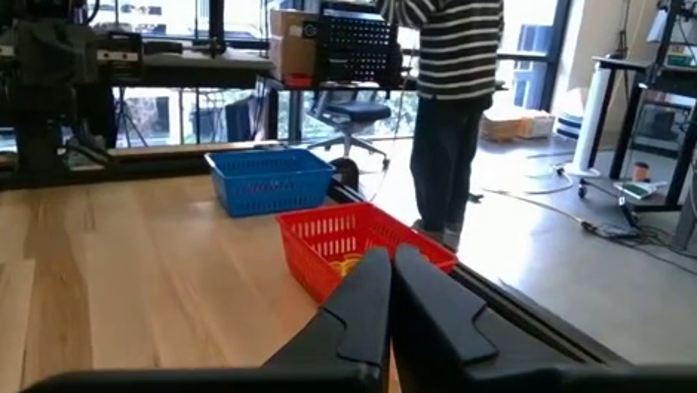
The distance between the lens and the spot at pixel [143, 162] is 74.2 cm.
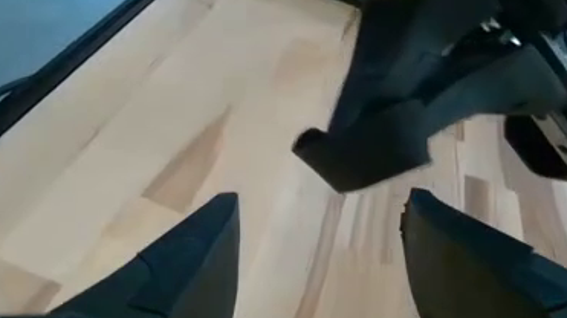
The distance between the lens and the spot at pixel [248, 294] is 28.4 cm.
